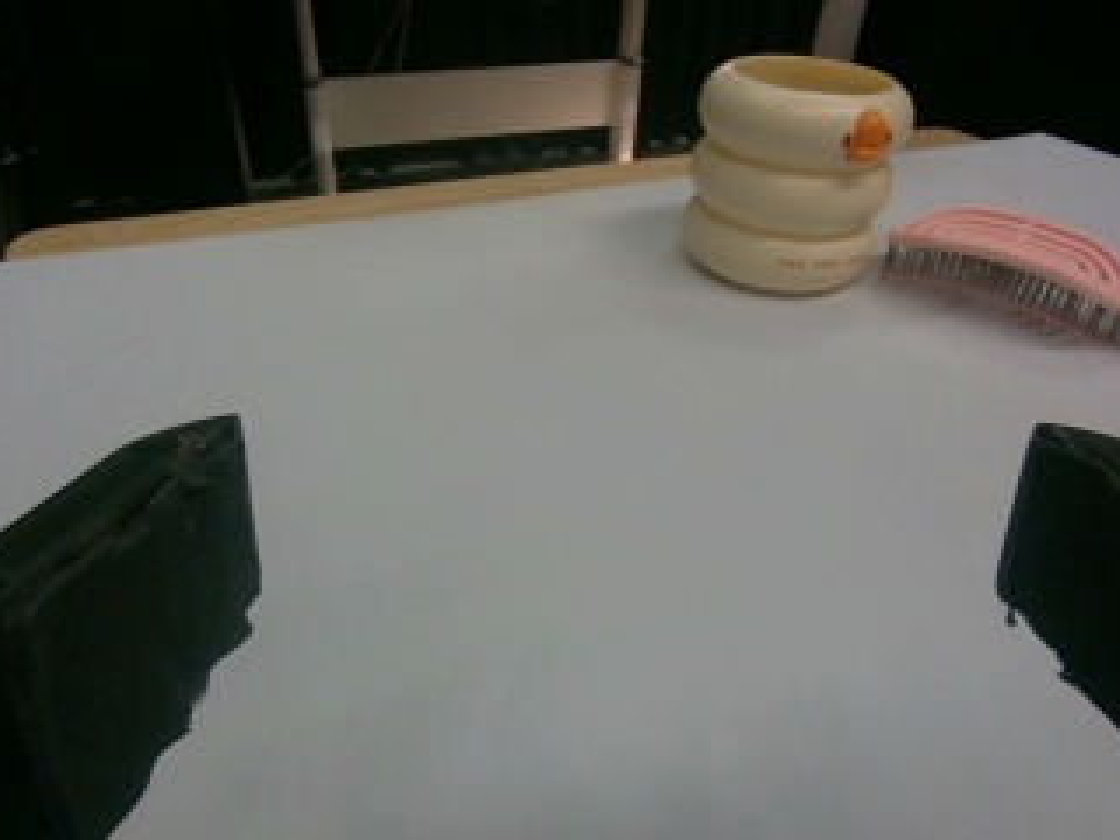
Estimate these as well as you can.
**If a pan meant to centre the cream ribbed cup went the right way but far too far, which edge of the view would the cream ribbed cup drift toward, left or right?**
Left.

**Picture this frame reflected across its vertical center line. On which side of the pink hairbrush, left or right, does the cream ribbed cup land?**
Right.

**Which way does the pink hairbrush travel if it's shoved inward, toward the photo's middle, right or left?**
Left.

